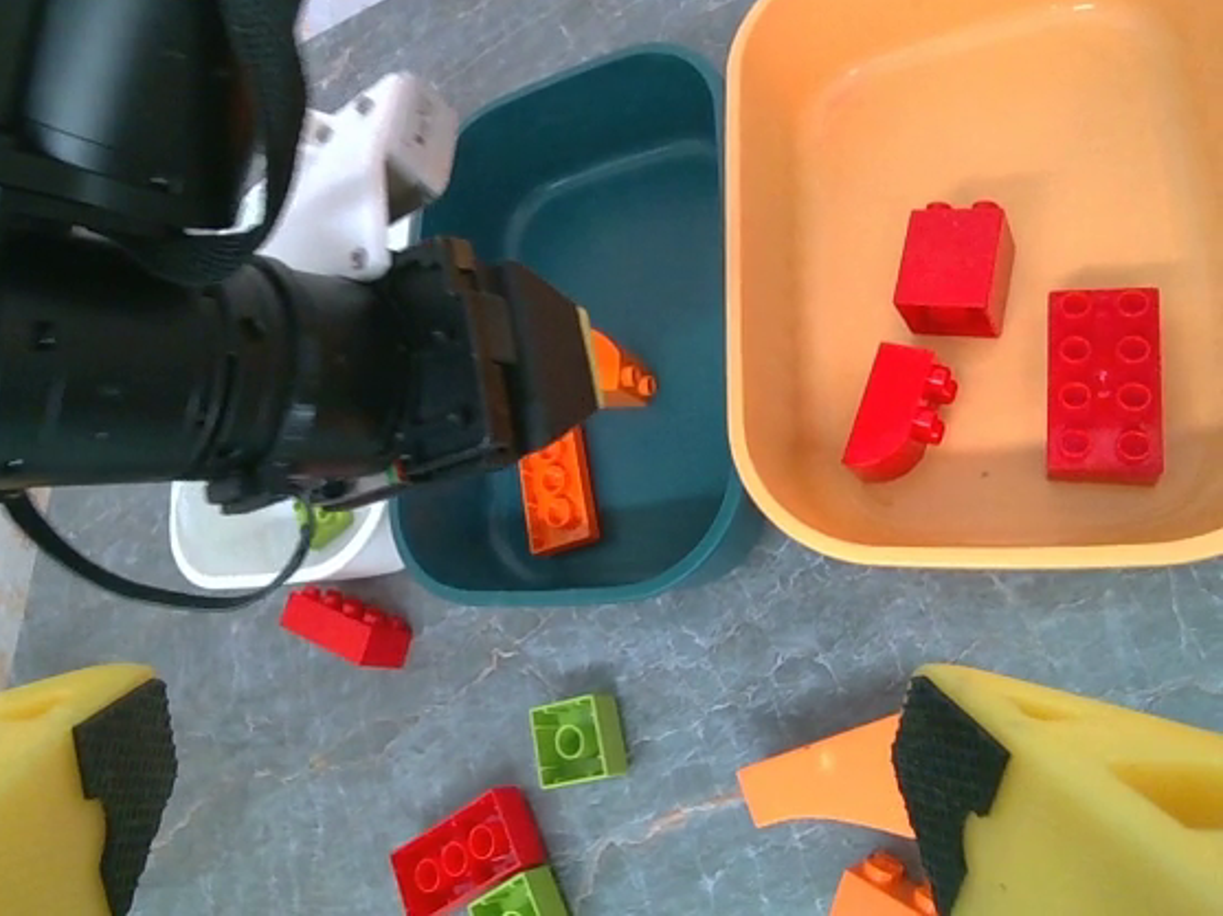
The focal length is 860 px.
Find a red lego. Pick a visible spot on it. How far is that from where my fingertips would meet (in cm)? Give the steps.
Where the fingertips would meet: pixel (532, 704), depth ~ 9.3 cm
Red lego: pixel (1103, 332), depth ~ 28.6 cm
Forward = object depth - fingertip depth = 28.6 - 9.3 = 19.3 cm
Right of the fingertips ~ 19.3 cm
Down from the fingertips ~ -5.2 cm
Straight-line distance = sqrt(forward**2 + right**2 + down**2) = sqrt(19.3**2 + 19.3**2 + (-5.2)**2) = 27.8 cm
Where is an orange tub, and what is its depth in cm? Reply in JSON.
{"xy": [1011, 47], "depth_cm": 35.1}
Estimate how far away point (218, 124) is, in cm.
16.3
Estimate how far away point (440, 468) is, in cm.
23.9
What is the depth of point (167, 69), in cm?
15.3
